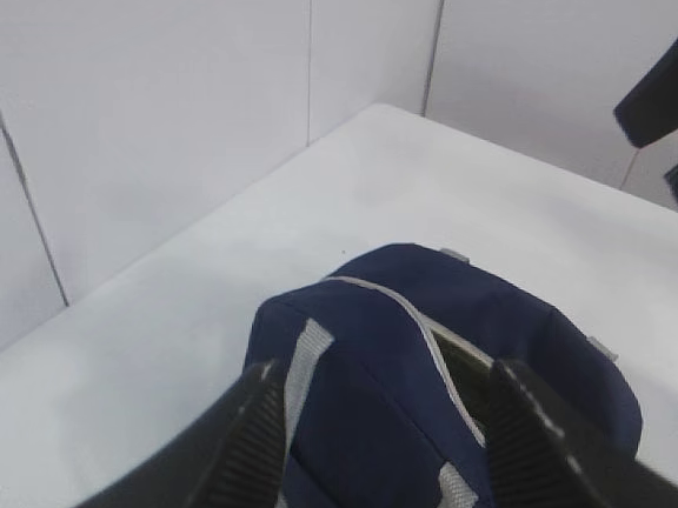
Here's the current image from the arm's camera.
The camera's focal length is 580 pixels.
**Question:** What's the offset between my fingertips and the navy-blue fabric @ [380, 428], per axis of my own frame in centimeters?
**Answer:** 0.1 left, 8.6 down, 10.2 forward

